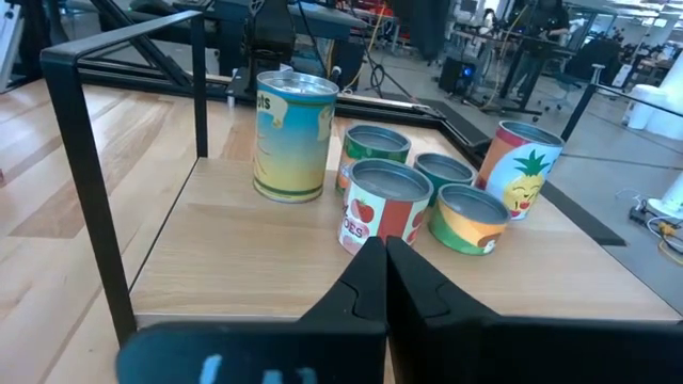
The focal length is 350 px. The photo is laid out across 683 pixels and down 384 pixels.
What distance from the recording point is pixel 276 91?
0.850 feet

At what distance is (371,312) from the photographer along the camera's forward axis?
0.06m

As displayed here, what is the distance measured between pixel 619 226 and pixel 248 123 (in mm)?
2503

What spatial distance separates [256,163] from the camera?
1.012 ft

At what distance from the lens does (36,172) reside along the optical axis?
0.35 metres

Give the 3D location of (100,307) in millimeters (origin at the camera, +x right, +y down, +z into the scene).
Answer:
(-175, 81, 244)

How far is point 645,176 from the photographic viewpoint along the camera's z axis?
9.839 ft

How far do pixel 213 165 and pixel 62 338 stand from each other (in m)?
0.18

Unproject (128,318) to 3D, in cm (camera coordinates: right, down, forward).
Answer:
(-11.6, 6.6, 18.2)

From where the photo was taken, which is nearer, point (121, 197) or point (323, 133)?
point (323, 133)

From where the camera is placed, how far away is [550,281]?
0.903ft

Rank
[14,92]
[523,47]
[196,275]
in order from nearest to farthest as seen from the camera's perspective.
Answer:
[196,275], [14,92], [523,47]

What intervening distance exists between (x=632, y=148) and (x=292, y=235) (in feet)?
15.06

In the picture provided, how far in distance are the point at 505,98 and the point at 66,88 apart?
4.09 metres

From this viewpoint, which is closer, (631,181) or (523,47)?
(631,181)

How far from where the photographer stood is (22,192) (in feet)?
1.06

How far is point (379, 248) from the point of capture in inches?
3.70

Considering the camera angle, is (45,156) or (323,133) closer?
(323,133)

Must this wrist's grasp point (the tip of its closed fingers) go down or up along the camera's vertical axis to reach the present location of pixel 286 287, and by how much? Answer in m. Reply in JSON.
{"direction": "down", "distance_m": 0.043}

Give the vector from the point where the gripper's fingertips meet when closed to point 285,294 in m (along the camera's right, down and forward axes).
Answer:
(-0.050, 0.046, 0.112)

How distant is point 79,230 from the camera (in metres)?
0.29

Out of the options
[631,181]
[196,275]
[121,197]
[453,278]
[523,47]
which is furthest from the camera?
[523,47]

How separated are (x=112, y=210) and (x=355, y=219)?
241mm

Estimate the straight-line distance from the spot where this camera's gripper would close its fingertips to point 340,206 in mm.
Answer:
213

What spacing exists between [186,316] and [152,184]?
0.23 meters

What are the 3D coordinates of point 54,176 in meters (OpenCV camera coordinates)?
(-0.301, -0.018, 0.353)

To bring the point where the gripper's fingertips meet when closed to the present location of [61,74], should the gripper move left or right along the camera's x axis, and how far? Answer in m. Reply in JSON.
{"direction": "left", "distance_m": 0.111}
